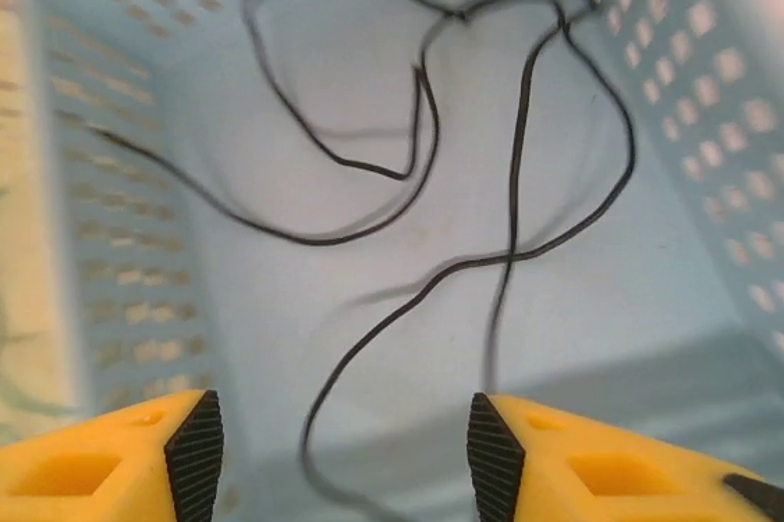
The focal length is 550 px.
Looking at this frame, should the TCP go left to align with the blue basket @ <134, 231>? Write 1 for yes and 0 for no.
1
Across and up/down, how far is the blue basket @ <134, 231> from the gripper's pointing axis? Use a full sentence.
The sideways and vertical offset from the gripper's axis to the blue basket @ <134, 231> is 8.3cm left and 2.9cm down.
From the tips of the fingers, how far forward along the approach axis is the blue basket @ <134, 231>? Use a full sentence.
Only counting the approach direction, the blue basket @ <134, 231> is forward of the fingertip plane by 12.0cm.
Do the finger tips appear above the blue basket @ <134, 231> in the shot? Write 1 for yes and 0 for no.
0.
